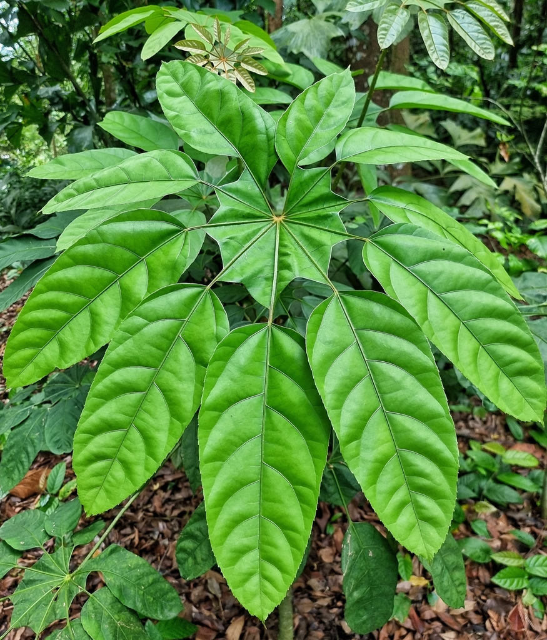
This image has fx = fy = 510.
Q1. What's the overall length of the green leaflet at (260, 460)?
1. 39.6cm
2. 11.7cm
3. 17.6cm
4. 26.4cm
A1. 3

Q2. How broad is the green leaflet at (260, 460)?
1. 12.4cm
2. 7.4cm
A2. 2

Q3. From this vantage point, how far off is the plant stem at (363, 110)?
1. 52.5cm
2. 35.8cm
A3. 1

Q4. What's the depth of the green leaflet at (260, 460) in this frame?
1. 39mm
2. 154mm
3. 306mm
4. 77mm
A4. 3

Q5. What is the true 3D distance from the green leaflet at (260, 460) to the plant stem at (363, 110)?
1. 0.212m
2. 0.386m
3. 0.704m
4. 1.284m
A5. 2

